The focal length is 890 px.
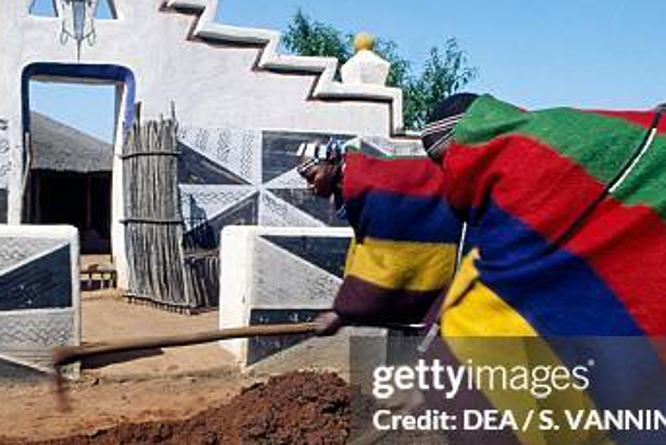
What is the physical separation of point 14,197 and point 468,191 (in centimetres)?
709

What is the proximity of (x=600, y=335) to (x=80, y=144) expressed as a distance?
19143 mm

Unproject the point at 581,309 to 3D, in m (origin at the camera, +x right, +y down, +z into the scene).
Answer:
(0.79, 0.28, 2.96)

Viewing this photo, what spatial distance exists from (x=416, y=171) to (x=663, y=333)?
1.40 meters

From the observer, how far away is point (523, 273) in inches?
118

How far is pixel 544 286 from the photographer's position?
2988mm

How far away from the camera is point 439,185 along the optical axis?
396 centimetres

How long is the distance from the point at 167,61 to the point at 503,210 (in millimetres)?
7387

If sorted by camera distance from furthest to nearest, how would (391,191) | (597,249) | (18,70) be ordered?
(18,70)
(391,191)
(597,249)

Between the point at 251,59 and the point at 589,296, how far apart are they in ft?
25.4

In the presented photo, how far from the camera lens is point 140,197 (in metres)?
9.56

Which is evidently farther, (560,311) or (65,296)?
(65,296)

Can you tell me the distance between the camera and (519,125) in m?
3.14

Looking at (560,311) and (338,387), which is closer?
(560,311)

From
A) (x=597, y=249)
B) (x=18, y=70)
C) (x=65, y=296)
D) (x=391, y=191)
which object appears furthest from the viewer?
(x=18, y=70)

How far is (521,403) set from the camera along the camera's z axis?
297 centimetres

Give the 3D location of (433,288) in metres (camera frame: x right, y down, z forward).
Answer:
(0.44, 0.29, 3.97)

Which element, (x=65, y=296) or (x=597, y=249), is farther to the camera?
(x=65, y=296)

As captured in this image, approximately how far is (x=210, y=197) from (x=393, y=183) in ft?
20.3

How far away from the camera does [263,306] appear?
6073 mm

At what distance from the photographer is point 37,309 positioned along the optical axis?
560 centimetres

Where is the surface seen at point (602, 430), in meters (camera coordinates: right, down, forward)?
(0.87, 0.67, 2.96)

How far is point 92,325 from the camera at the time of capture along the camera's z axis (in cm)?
768
